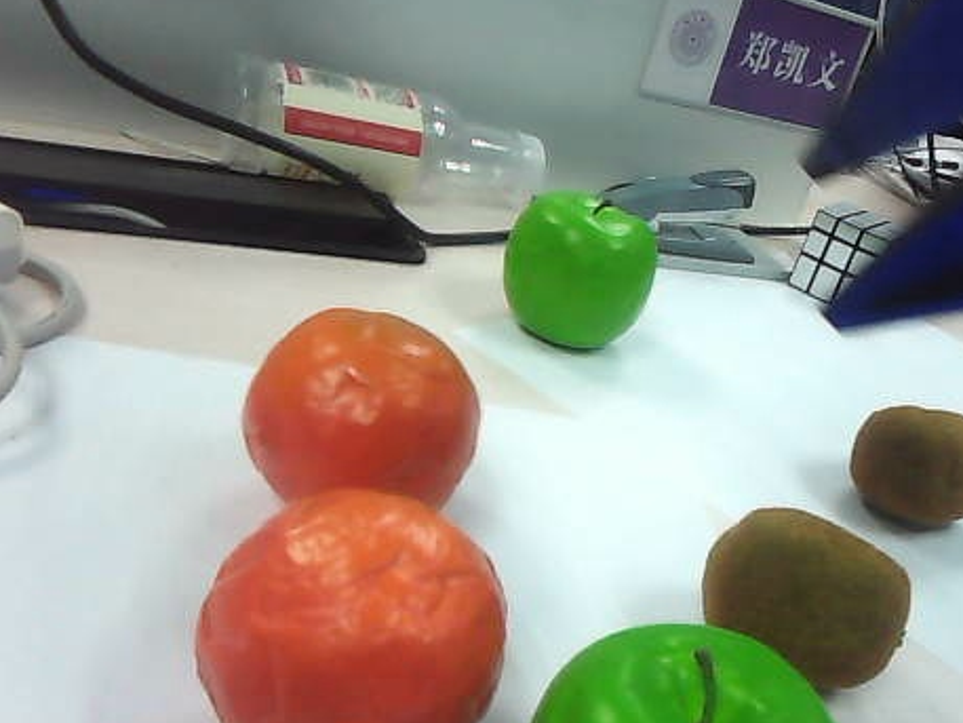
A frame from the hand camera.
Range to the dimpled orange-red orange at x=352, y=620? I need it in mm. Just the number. 226
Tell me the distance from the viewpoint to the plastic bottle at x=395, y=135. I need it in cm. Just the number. 58.4
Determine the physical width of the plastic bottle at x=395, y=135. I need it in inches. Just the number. 2.4
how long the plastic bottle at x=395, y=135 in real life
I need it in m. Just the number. 0.200
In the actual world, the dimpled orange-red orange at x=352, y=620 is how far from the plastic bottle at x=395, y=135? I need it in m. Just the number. 0.441
